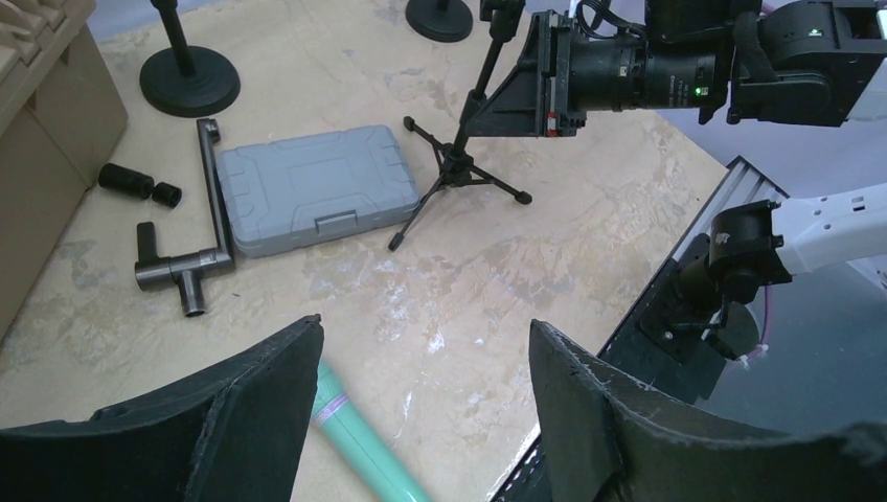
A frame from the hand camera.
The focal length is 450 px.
> Tell me the actual length of the grey case at 315,188. Answer in cm. Number only.
19.1
> Find the real distance, not the image one, between the grey case at 315,188 and the stand at 189,78. Answer in cm. Number only.
23.4
> Find the distance between the grey case at 315,188 and the camera. Answer in cm. Number only.
47.2
